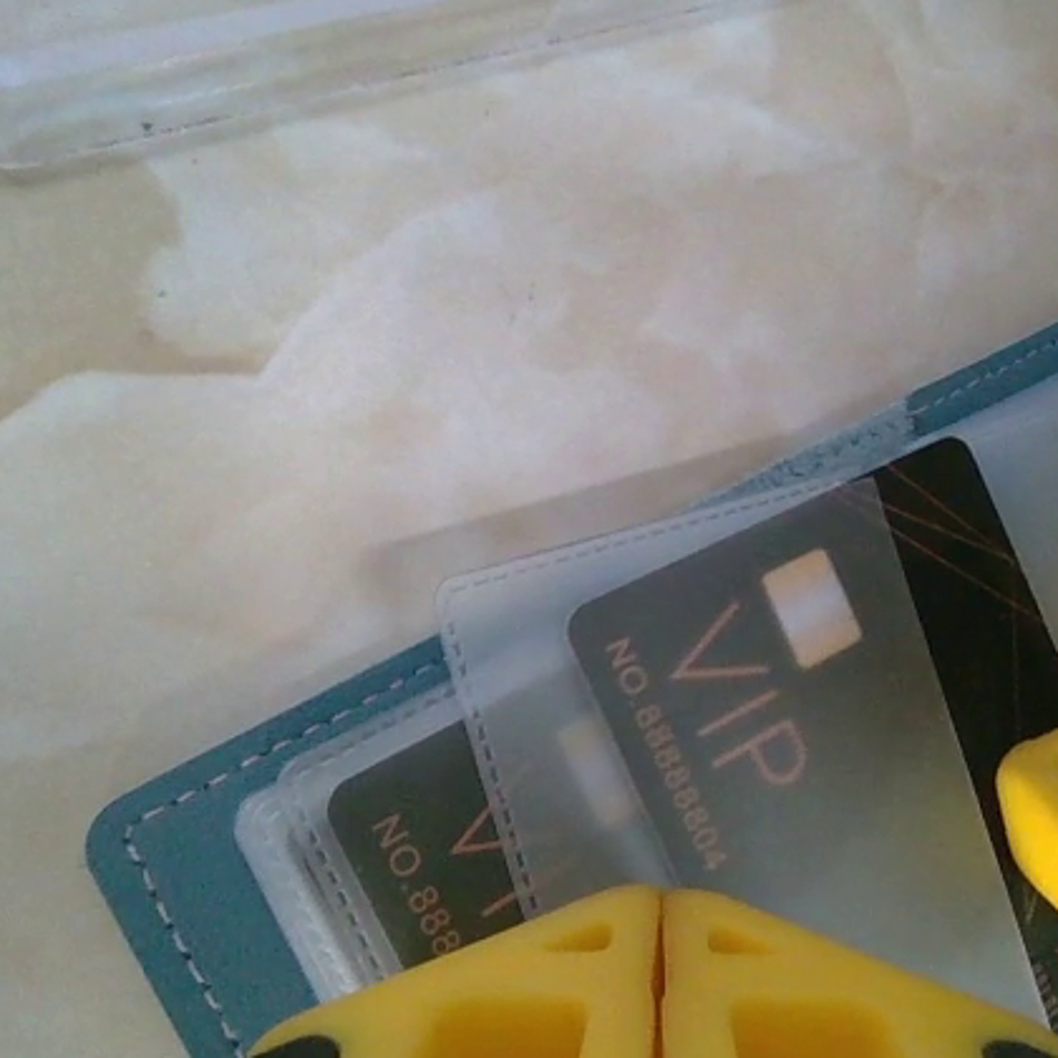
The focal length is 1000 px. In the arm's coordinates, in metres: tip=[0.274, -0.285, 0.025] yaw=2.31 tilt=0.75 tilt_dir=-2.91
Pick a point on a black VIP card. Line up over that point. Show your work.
Black VIP card: at (411, 822)
Where the gripper would land: (607, 918)
Offset right in the image: about -0.023 m
Offset up in the image: about 0.012 m
Image right, in the arm's axes = (cos(yaw), sin(yaw)) = (cos(2.31), sin(2.31)) = (-0.674, 0.739)
Image up, in the arm's axes = (-sin(yaw), cos(yaw)) = (-0.739, -0.674)
Move = offset right * image right + offset up * image up = -0.023 * (-0.674, 0.739) + 0.012 * (-0.739, -0.674) = (0.007, -0.025) m
New position = tip + move = (0.274, -0.285) + (0.007, -0.025) = (0.281, -0.310) m
Distance to move = sqrt(0.007^2 + (-0.025)^2) = 0.026 m
Lined up already (within 0.02 m)? 0.026 >= 0.02, so no
